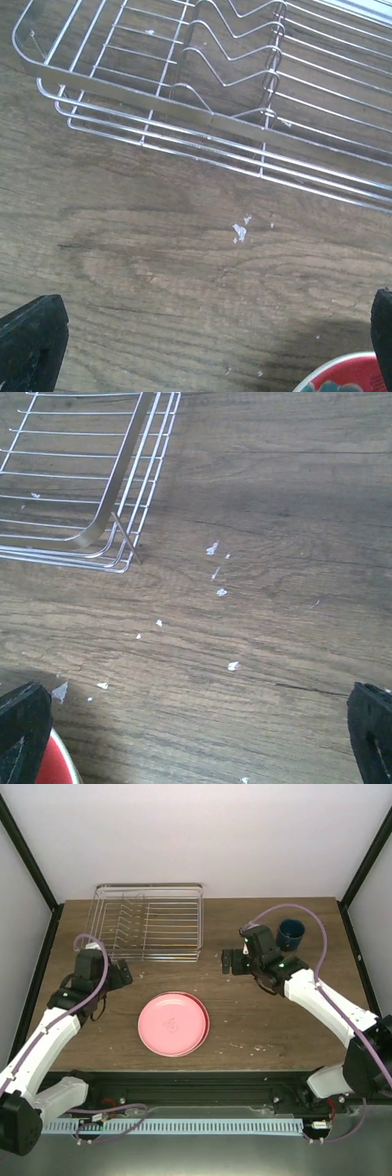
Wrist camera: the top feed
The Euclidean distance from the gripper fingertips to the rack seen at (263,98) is 31.5 centimetres.
